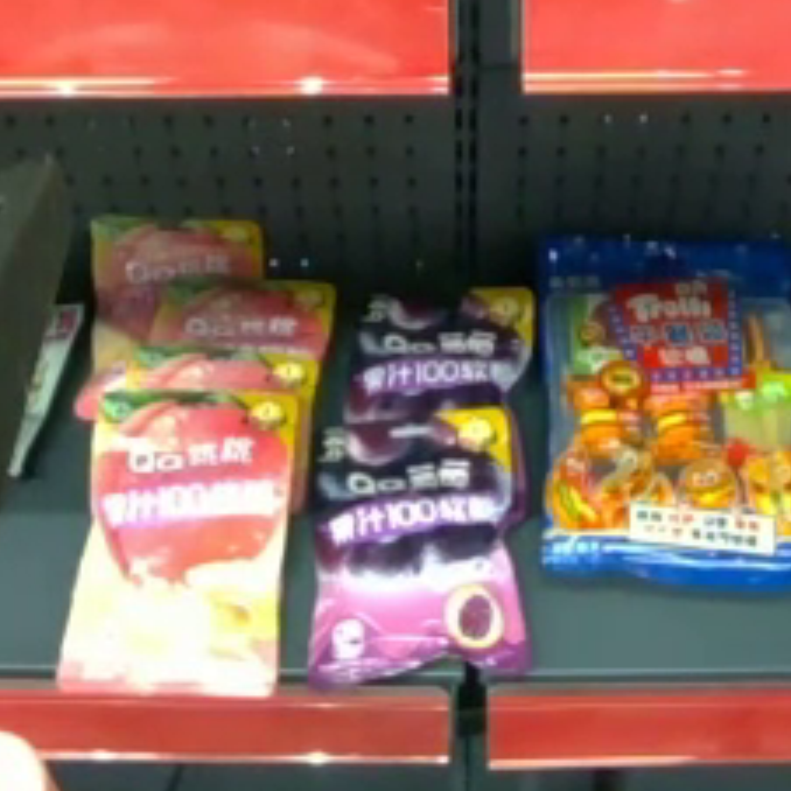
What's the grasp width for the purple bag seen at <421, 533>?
around 117 millimeters
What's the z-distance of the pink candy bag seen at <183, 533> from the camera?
around 597 millimeters
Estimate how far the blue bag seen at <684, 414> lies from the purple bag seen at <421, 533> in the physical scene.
around 163 millimeters
